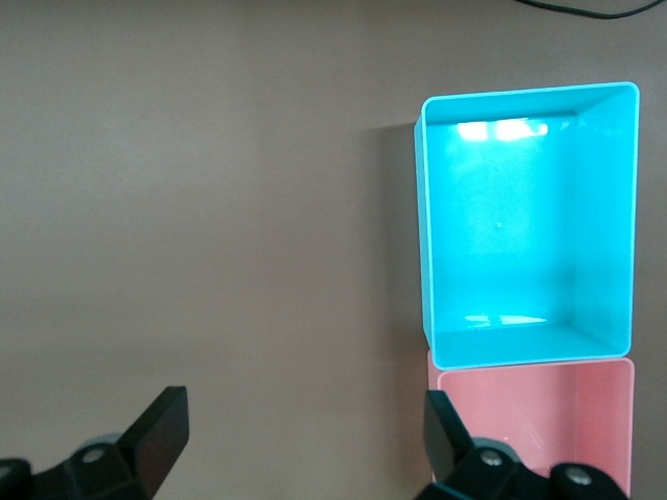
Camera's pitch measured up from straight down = 8°
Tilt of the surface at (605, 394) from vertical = 6°
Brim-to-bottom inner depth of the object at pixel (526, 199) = 10 cm
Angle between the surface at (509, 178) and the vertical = 89°
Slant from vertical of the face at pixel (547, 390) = 90°
